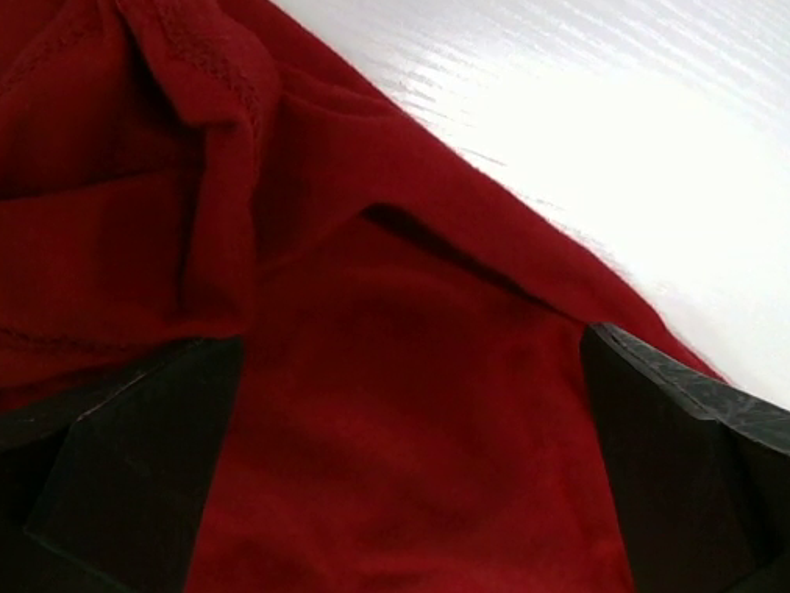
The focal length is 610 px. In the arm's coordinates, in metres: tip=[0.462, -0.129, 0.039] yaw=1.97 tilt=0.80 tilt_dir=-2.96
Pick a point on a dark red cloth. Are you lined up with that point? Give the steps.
Dark red cloth: at (163, 166)
Where the gripper would land, going straight down: (397, 321)
Gap right in the image: about -0.057 m
Gap up in the image: about 0.042 m
Image right, in the arm's axes = (cos(yaw), sin(yaw)) = (cos(1.97), sin(1.97)) = (-0.389, 0.921)
Image up, in the arm's axes = (-sin(yaw), cos(yaw)) = (-0.921, -0.389)
Move = gap right * image right + gap up * image up = -0.057 * (-0.389, 0.921) + 0.042 * (-0.921, -0.389) = (-0.017, -0.069) m
Goal = tip + move = (0.462, -0.129) + (-0.017, -0.069) = (0.445, -0.198) m
Distance to move = sqrt((-0.017)^2 + (-0.069)^2) = 0.071 m
Lined up (within 0.02 m)? 0.071 >= 0.02, so no
